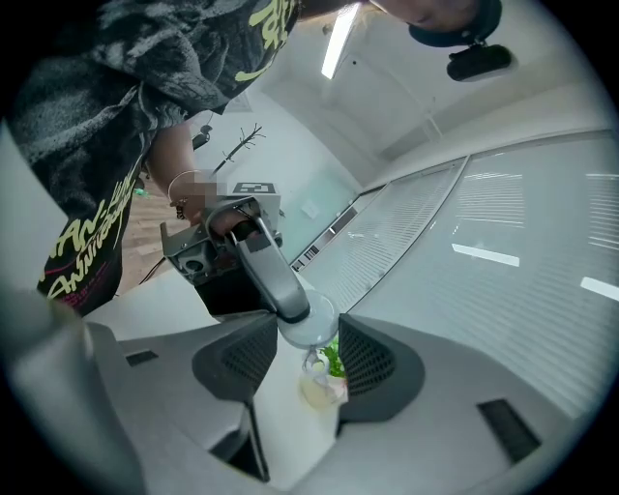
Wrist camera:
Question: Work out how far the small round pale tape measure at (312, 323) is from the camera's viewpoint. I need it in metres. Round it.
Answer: Roughly 0.10 m from the viewpoint.

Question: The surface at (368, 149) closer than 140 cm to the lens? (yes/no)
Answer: No

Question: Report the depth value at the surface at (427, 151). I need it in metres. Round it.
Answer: The surface at (427, 151) sits about 1.27 m away.

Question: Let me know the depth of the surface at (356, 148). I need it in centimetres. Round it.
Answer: Roughly 237 cm from the viewpoint.

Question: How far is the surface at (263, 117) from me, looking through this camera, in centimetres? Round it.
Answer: It's roughly 215 cm from the lens.

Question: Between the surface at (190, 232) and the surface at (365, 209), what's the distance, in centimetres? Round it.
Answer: roughly 173 cm

